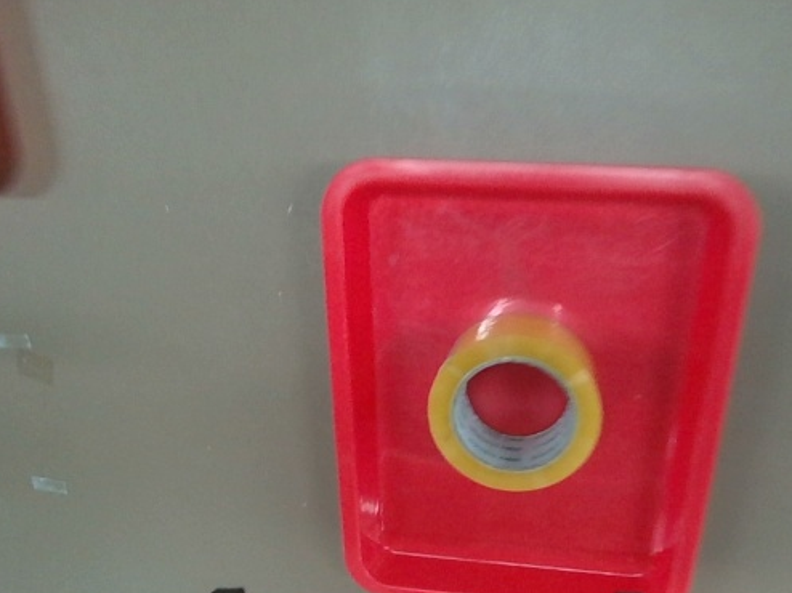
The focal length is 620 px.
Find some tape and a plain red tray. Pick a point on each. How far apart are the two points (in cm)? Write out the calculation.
Tape: pixel (499, 460), depth ≈ 42.4 cm
Plain red tray: pixel (642, 252), depth ≈ 39.9 cm
Offset in the image plane ≈ 16.4 cm
Depth offset = 42.4 - 39.9 = 2.5 cm
Total distance = √(offset in the image plane² + depth offset²) = √(16.4² + 2.5²) = 16.6 cm
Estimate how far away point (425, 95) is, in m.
0.380
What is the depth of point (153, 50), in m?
0.389
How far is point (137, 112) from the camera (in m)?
0.405
